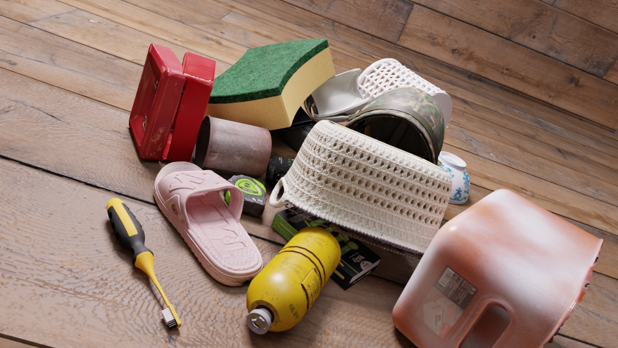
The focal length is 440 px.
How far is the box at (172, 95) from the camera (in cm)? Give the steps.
Edges: (188, 52), (157, 160)
Actual size ≈ 18.3 cm
Size in pixels = √((188 - 157)² + (160 - 52)²) = 112 px
Depth = focal length · actual size / size in pixels = 440 · 18.3 / 112 = 71.9 cm
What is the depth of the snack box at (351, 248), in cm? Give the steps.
Edges: (283, 209), (363, 277)
Actual size ≈ 15.4 cm
Size in pixels = √((363 - 283)² + (277 - 209)²) = 105 px
Depth = focal length · actual size / size in pixels = 440 · 15.4 / 105 = 64.5 cm
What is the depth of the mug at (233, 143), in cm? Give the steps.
Edges: (196, 140), (270, 157)
Actual size ≈ 12.8 cm
Size in pixels = √((270 - 196)² + (157 - 140)²) = 76 px
Depth = focal length · actual size / size in pixels = 440 · 12.8 / 76 = 74.1 cm
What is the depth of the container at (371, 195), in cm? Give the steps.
Edges: (293, 160), (445, 213)
Actual size ≈ 23.7 cm
Size in pixels = √((445 - 293)² + (213 - 160)²) = 161 px
Depth = focal length · actual size / size in pixels = 440 · 23.7 / 161 = 64.8 cm
